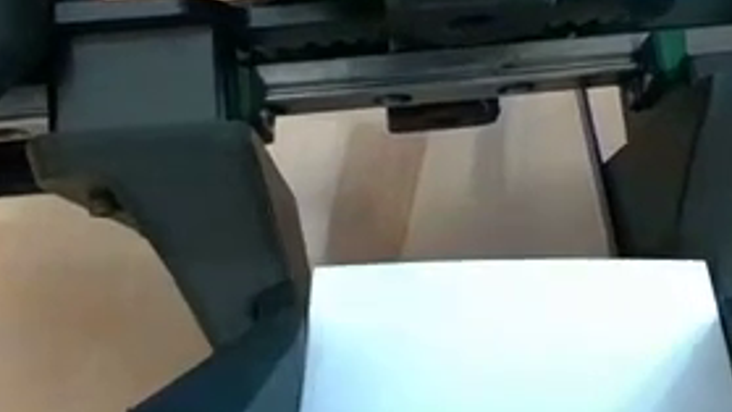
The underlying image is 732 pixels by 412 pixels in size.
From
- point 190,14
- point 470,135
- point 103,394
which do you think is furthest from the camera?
point 470,135

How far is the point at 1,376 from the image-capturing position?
158 millimetres

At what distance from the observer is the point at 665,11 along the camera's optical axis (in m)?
0.12

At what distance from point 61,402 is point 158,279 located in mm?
28

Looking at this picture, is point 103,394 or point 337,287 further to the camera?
point 103,394

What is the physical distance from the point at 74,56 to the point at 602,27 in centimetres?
7.5

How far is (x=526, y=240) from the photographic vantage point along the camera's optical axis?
0.548ft

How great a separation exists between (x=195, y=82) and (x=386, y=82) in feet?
0.10

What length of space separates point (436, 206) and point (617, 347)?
8.3cm

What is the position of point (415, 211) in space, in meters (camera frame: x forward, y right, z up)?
(0.173, 0.011, -0.001)

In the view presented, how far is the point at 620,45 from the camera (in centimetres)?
12.7

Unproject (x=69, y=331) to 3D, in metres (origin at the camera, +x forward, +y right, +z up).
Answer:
(0.162, -0.054, -0.023)

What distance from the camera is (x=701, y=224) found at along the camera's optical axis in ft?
0.42

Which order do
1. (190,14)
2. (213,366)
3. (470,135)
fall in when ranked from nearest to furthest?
(213,366)
(190,14)
(470,135)

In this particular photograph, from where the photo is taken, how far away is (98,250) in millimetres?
173

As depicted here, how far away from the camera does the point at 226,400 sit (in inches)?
3.04

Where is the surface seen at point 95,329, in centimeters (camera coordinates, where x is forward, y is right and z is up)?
(16.2, -4.9, -2.3)

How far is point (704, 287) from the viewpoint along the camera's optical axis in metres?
0.10

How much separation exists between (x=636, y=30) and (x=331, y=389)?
0.07 metres

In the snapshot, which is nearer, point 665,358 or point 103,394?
point 665,358

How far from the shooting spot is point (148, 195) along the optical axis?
0.12 m

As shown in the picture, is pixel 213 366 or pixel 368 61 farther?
pixel 368 61

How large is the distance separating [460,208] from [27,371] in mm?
85
